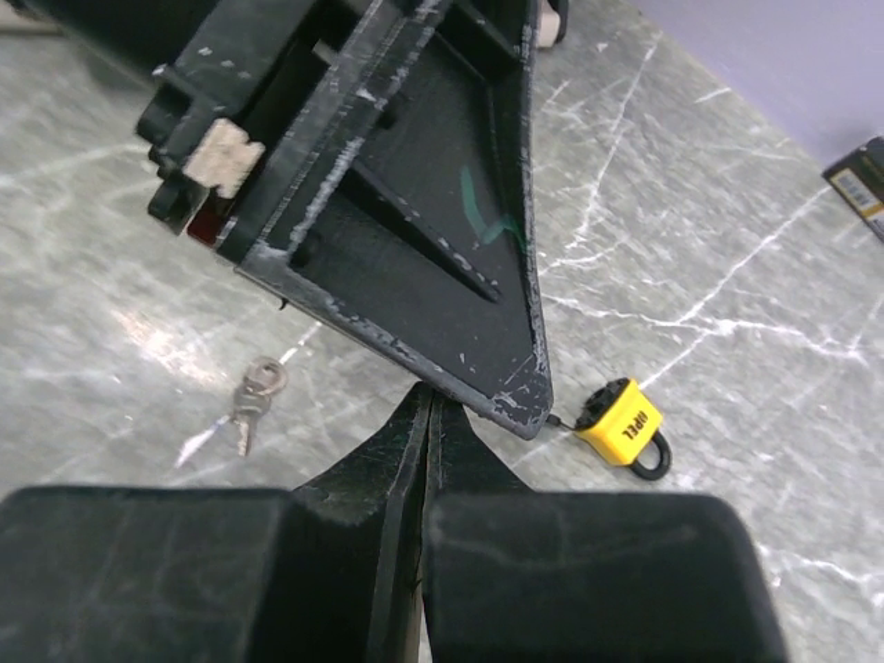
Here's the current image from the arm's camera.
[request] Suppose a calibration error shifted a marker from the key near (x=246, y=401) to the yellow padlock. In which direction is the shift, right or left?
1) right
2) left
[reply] 1
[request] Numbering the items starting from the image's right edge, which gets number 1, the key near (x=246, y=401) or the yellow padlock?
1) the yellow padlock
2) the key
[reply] 1
